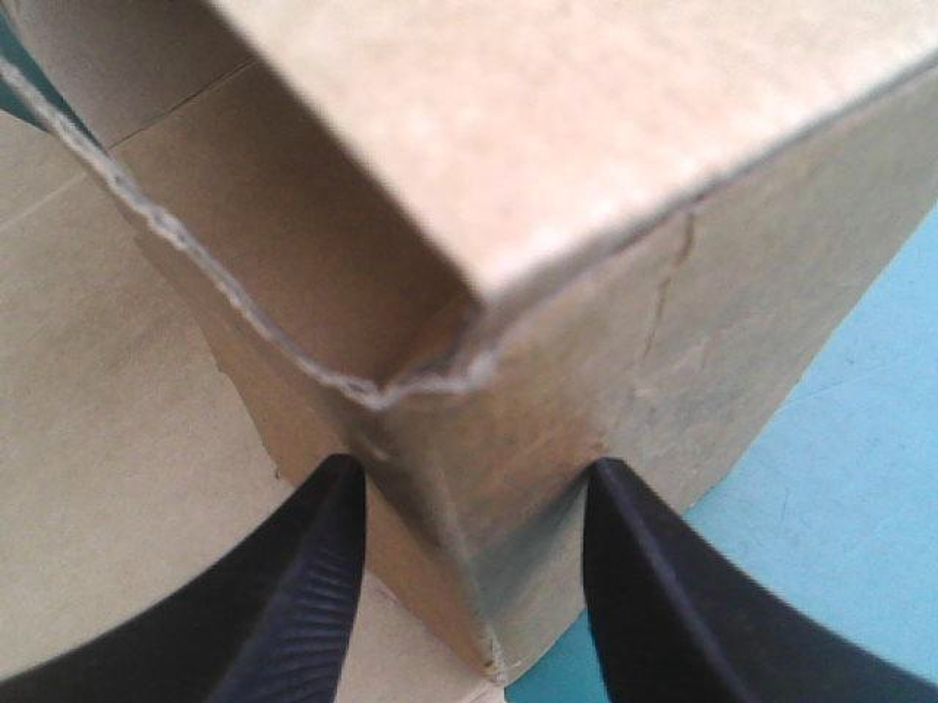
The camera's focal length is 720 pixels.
**Question:** Looking at this photo, what's the depth of the teal-green cover @ (836, 485)? Give it in cm.
**Answer:** 23.4

**Question:** Should the jaws be shifted right to match up with the teal-green cover @ (836, 485)?
**Answer:** Yes

